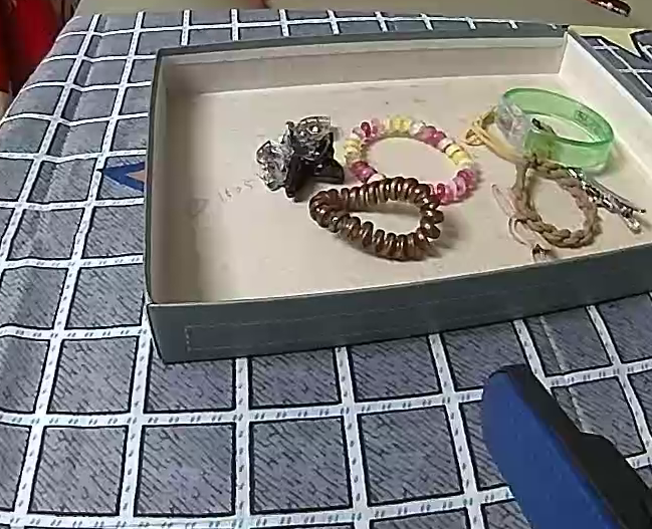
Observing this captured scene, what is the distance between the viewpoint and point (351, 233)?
0.897ft

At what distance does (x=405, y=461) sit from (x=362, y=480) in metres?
0.017

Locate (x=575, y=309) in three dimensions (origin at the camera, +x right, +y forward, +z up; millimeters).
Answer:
(113, 265, -22)

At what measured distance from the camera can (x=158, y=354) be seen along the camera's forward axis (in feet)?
0.787

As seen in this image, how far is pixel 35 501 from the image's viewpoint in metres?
0.191

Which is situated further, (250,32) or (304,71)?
(250,32)

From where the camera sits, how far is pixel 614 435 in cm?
22.0

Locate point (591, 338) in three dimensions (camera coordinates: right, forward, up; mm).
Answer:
(117, 254, -34)

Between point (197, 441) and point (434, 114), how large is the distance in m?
0.245

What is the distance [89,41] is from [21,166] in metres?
0.167

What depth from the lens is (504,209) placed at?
1.004 feet

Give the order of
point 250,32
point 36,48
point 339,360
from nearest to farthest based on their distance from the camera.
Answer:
point 339,360, point 250,32, point 36,48

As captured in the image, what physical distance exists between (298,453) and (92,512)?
0.075 meters

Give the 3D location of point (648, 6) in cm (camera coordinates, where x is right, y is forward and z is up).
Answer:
(47.2, 73.9, 34.1)

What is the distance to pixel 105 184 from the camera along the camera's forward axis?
31.4 centimetres

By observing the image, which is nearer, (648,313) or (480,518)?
(480,518)

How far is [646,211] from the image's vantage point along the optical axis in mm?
314

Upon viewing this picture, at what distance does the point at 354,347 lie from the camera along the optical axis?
248 millimetres

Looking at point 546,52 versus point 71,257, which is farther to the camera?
point 546,52

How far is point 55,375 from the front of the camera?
0.760ft

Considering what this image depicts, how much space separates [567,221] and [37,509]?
0.271 m

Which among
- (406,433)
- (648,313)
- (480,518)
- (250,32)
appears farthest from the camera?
(250,32)

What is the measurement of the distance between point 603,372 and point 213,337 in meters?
0.160
